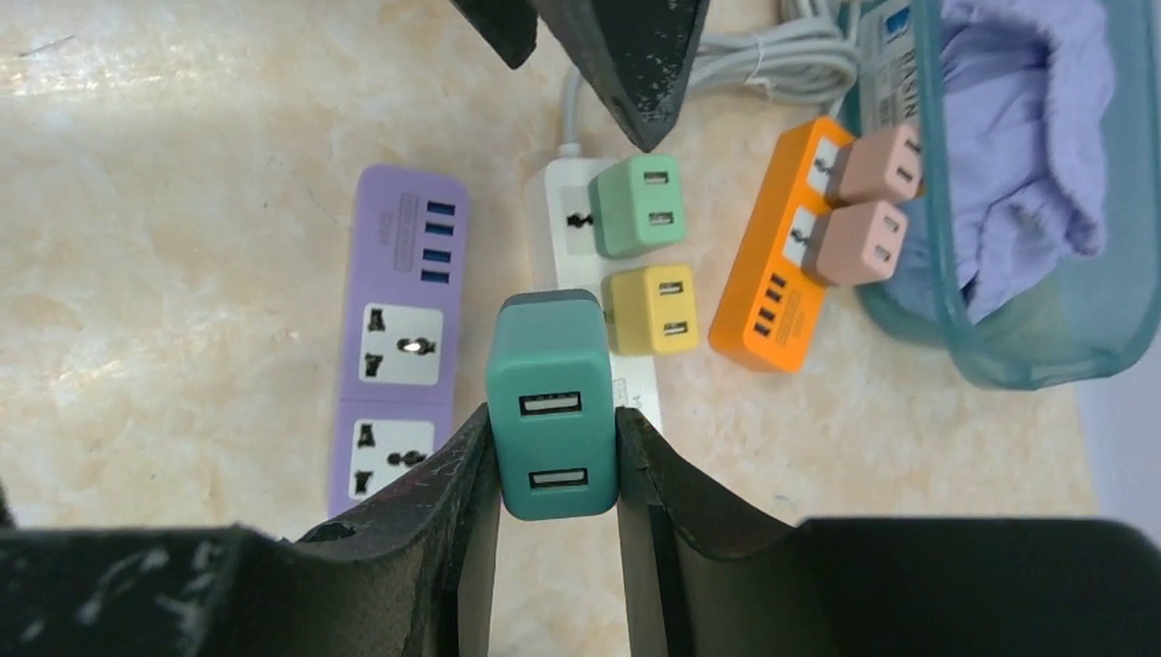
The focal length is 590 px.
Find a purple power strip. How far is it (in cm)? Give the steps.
Location: (408, 233)
Opposite edges: (343, 339), (457, 349)
Size in pixels = sqrt((457 - 343)**2 + (349 - 339)**2) = 114 px
Real size ~ 4.8 cm
Distance = focal length * real size / size in pixels = 590 * 4.8 / 114 = 24.8 cm
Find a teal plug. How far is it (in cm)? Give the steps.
Location: (549, 375)
Opposite edges: (489, 411), (613, 399)
Size in pixels = sqrt((613 - 489)**2 + (411 - 399)**2) = 125 px
Real size ~ 2.5 cm
Distance = focal length * real size / size in pixels = 590 * 2.5 / 125 = 11.8 cm
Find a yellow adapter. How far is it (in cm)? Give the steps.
Location: (646, 293)
Opposite edges: (645, 268), (655, 353)
Size in pixels = sqrt((655 - 645)**2 + (353 - 268)**2) = 86 px
Real size ~ 3.7 cm
Distance = focal length * real size / size in pixels = 590 * 3.7 / 86 = 25.4 cm
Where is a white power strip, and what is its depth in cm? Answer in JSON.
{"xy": [570, 266], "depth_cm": 29.0}
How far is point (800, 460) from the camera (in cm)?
38.8
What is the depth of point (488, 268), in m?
0.305
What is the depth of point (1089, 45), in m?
0.358
